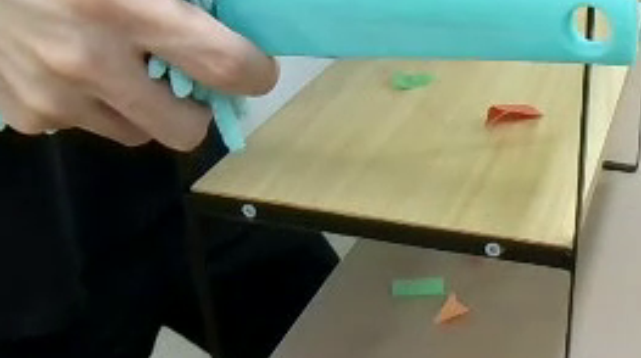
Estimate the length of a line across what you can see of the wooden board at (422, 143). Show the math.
Real span ≈ 18.2 cm
Edges: (260, 129), (575, 157)
Span in the image = √((575 − 260)² + (157 − 129)²) = 316 px
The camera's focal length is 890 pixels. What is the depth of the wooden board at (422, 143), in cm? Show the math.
Distance = focal length × real span / span in the image = 890 × 18.2 / 316 = 51.3 cm
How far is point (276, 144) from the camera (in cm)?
49.1
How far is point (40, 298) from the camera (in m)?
0.608
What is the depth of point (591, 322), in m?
0.609
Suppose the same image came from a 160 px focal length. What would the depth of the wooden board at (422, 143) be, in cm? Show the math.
Distance = focal length × real span / span in the image = 160 × 18.2 / 316 = 9.2 cm
